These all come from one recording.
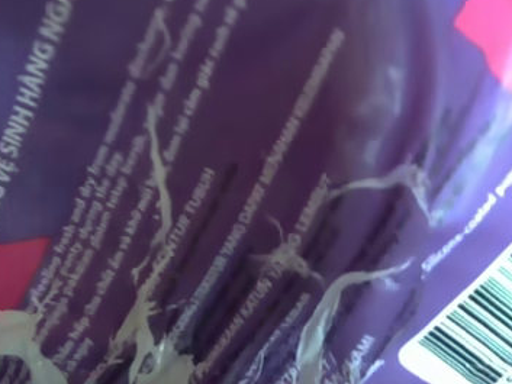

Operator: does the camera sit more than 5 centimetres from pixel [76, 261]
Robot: yep
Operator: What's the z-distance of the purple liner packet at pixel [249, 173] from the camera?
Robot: Roughly 5.9 centimetres.
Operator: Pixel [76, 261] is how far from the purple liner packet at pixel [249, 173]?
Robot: Around 2.6 centimetres, point to point.
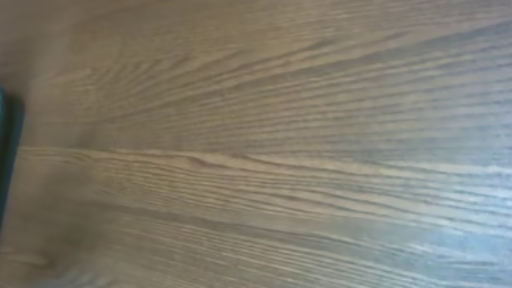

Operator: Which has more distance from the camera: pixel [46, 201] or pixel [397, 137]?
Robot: I think pixel [46, 201].
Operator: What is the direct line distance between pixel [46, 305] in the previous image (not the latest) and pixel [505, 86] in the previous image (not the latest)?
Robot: approx 6.5 centimetres
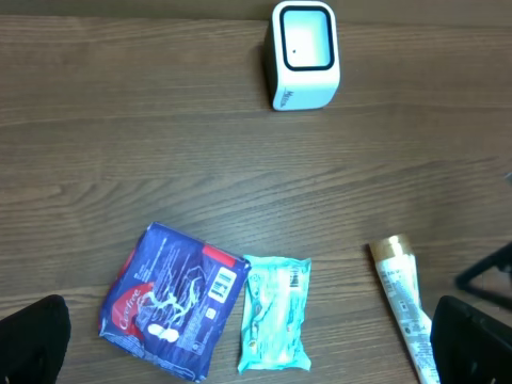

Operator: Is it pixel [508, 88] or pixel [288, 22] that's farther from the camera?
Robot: That's pixel [508, 88].
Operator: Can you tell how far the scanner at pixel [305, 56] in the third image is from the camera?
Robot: It's roughly 45.4 centimetres from the lens.
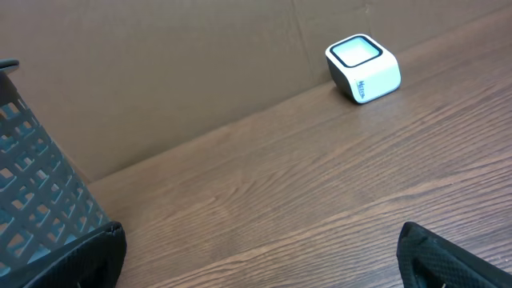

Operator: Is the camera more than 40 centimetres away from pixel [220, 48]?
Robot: yep
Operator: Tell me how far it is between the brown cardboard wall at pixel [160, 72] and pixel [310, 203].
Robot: My estimate is 44.2 centimetres.
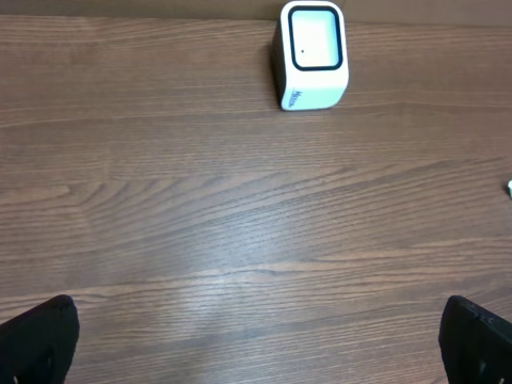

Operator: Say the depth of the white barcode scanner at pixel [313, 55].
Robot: Looks like 45.3 centimetres.
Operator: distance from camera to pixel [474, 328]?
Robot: Approximately 7.8 centimetres.
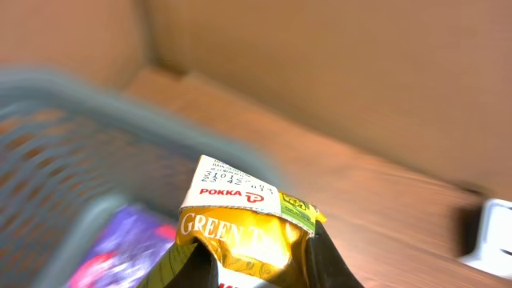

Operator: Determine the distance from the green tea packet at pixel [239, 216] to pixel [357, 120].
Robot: I'd say 51.5 centimetres.
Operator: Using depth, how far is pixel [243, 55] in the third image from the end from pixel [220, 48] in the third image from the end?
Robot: I get 5.1 centimetres.
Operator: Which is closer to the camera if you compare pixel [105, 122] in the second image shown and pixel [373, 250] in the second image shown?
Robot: Pixel [373, 250] in the second image shown is closest.
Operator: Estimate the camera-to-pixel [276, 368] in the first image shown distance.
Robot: Maybe 6.4 centimetres.
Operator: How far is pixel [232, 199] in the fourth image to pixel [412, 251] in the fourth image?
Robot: Close to 32.7 centimetres.
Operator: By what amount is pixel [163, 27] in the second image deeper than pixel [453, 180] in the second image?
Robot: 22.3 centimetres farther.
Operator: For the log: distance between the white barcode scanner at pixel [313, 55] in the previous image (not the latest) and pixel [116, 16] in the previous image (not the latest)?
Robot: Roughly 29.0 centimetres in a straight line.
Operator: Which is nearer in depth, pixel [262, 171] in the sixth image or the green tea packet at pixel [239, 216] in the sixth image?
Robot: Closer: the green tea packet at pixel [239, 216] in the sixth image
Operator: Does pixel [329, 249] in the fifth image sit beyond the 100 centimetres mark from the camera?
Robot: nope
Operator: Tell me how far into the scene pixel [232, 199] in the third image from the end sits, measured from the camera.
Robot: Roughly 39.0 centimetres from the viewpoint.
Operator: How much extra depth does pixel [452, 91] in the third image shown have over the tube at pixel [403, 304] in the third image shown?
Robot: It's 16.6 centimetres farther away.
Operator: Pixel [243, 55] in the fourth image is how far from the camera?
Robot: Depth: 57.0 centimetres.
